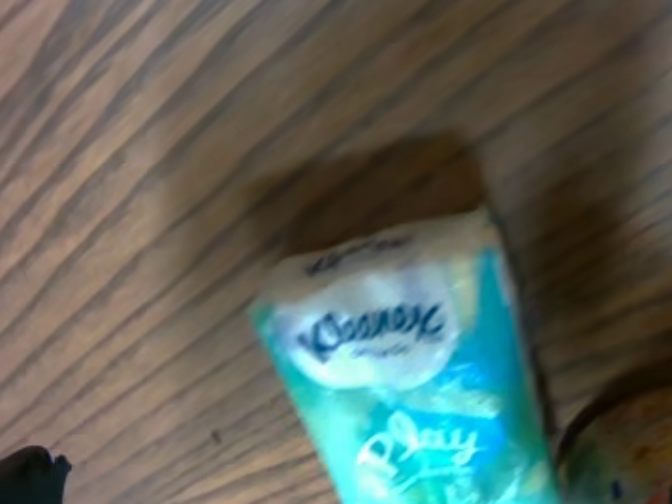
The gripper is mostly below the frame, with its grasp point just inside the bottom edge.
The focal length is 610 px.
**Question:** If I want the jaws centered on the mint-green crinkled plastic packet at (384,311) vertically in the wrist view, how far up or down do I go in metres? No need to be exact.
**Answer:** up 0.01 m

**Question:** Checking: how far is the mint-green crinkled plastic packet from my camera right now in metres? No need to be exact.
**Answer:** ~0.12 m

